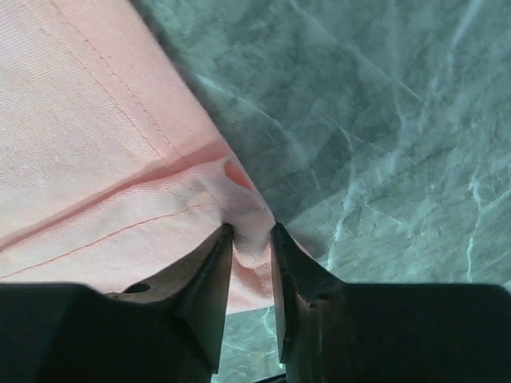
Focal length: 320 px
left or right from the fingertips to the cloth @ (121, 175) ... Left.
